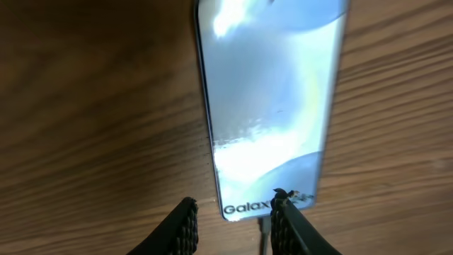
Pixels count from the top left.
L/R offset to the phone near (270, 40) from the tips? Give it in inches.
right: 0.9in
Estimate the vertical offset, in the end effector's frame, from the end-effector axis to the phone near (270, 40). Give it in inches.
up: 2.4in
Along the approach direction, how far must the gripper still advance to reach the phone near (270, 40)? Give it in inches.
2.1in
